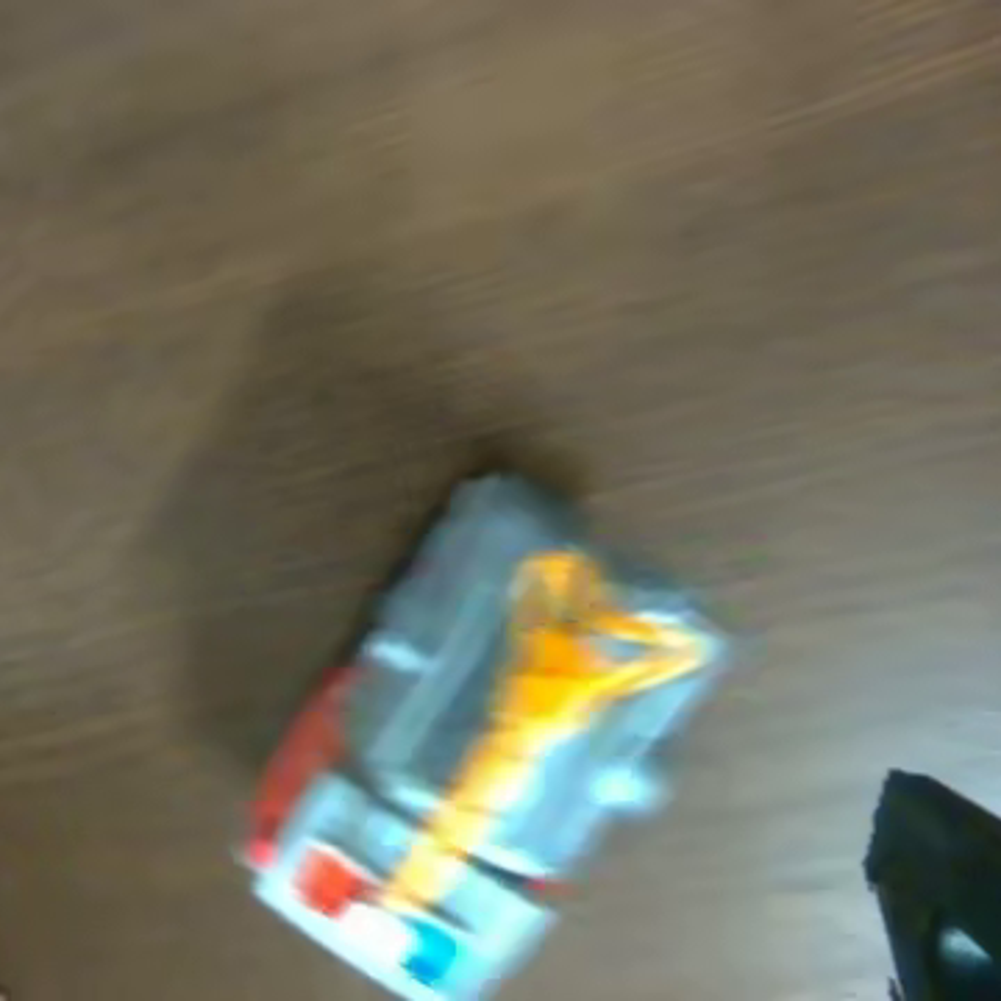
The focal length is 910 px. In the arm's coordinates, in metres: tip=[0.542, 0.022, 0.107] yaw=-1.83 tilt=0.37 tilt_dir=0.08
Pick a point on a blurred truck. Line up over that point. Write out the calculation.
Blurred truck: pixel (482, 735)
Spot straight below the gripper: (453, 666)
Gap right in the image ~ 0.005 m
Gap up in the image ~ -0.012 m
Image right, in the arm's axes = (cos(yaw), sin(yaw)) = (cos(-1.83), sin(-1.83)) = (-0.256, -0.967)
Image up, in the arm's axes = (-sin(yaw), cos(yaw)) = (0.967, -0.256)
Move = gap right * image right + gap up * image up = 0.005 * (-0.256, -0.967) + (-0.012) * (0.967, -0.256) = (-0.013, -0.002) m
Goal = tip + move = (0.542, 0.022) + (-0.013, -0.002) = (0.529, 0.020) m
Length of the move = sqrt((-0.013)**2 + (-0.002)**2) = 0.013 m
Lined up before moving (within 0.02 m)? 0.013 < 0.02, so yes
